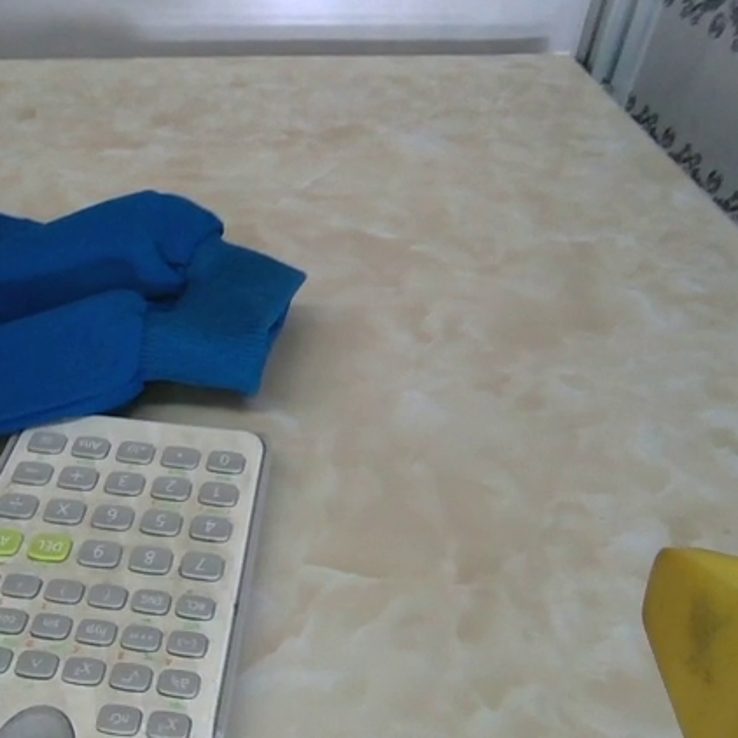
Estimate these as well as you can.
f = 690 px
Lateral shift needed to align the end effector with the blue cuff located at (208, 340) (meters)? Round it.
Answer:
About 0.03 m left.
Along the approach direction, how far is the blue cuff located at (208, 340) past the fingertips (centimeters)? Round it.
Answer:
13 cm from the fingertips.
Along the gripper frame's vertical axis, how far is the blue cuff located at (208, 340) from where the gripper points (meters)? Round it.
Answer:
Shift 0.03 m down.
